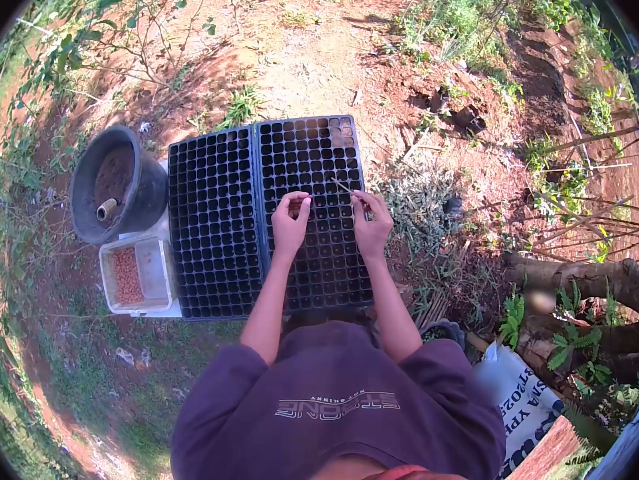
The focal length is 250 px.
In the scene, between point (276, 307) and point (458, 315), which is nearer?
point (276, 307)

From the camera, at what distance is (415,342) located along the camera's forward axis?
396 mm

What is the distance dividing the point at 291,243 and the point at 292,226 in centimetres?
3.1

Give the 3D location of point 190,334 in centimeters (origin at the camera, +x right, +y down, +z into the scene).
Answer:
(-77.5, 56.5, 125.2)

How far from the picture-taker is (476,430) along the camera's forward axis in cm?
15.8

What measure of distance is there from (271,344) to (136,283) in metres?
0.515

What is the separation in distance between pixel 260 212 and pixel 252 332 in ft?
1.024

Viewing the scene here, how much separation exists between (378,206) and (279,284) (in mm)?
232

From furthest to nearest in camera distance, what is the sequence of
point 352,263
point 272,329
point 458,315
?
point 458,315 → point 352,263 → point 272,329

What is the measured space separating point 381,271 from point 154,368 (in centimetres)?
162.5

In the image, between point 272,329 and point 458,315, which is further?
point 458,315

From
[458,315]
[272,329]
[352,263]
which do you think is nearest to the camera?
[272,329]

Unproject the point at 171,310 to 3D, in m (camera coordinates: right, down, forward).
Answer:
(-0.417, 0.195, 0.579)

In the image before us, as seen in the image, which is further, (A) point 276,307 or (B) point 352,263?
(B) point 352,263

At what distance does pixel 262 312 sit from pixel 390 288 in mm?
238

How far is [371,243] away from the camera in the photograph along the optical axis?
453 millimetres

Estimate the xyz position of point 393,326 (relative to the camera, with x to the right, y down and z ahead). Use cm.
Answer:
(13.5, 15.7, 41.5)

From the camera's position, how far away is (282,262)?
0.454 m

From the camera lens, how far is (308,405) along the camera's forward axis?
25.6cm

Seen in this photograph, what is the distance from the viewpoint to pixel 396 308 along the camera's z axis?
426 millimetres

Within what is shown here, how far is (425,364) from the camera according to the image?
0.300 m

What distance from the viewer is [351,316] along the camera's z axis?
0.816 metres

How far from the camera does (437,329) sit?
1063 mm
